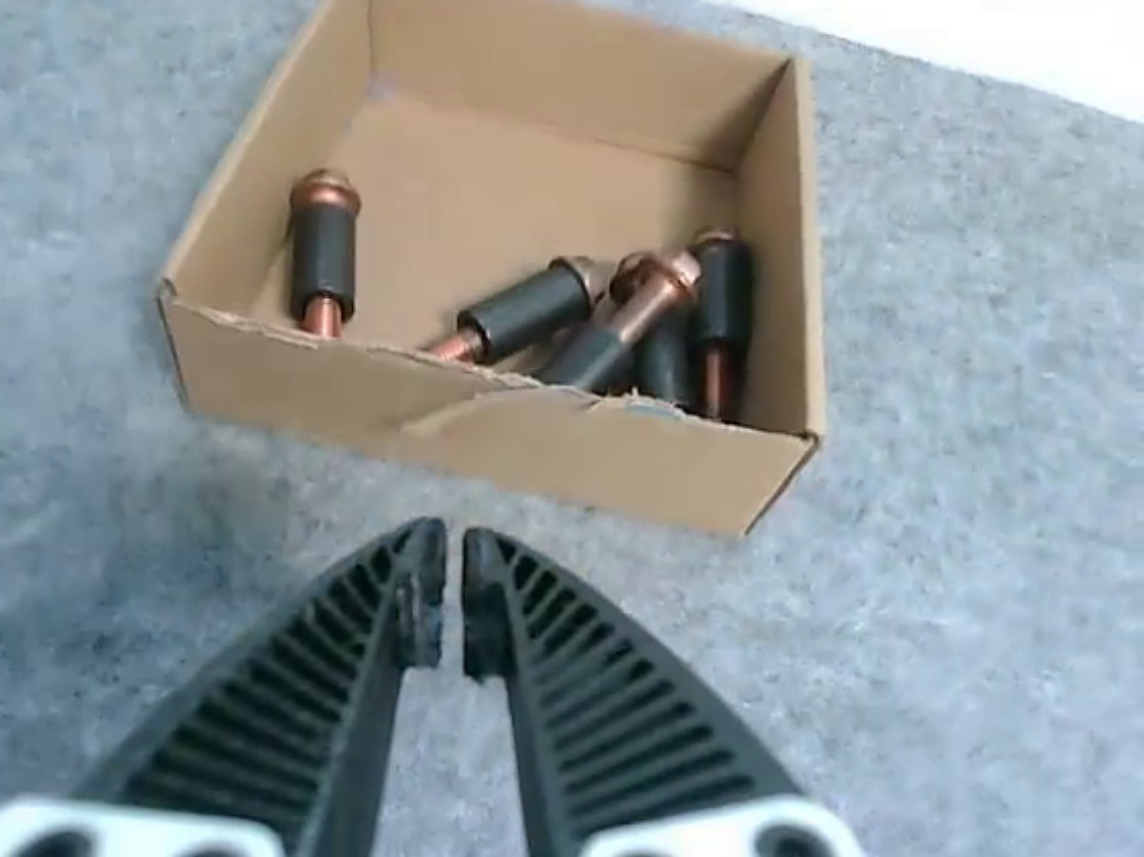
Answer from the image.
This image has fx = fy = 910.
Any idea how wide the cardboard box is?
Approx. 153 millimetres
